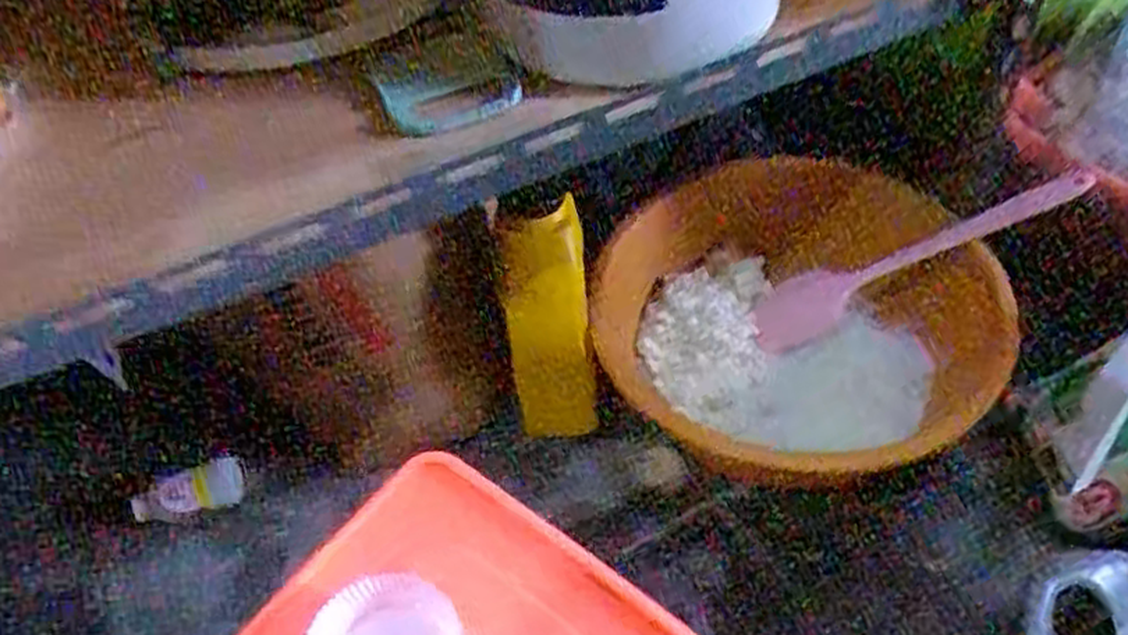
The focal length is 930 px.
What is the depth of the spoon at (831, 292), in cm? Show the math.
Opposite edges: (756, 338), (1089, 172)
Real size across the line of sight ≈ 28.1 cm
Size in the image = √((1089 - 756)² + (338 - 172)²) = 372 px
Distance from the camera = focal length · real size / size in the image = 930 · 28.1 / 372 = 70.2 cm
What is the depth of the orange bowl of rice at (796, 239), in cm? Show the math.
Opposite edges: (587, 323), (1020, 323)
Real size across the line of sight ≈ 32.1 cm
Size in the image = 1020 - 587 = 433 px
Distance from the camera = focal length · real size / size in the image = 930 · 32.1 / 433 = 68.9 cm
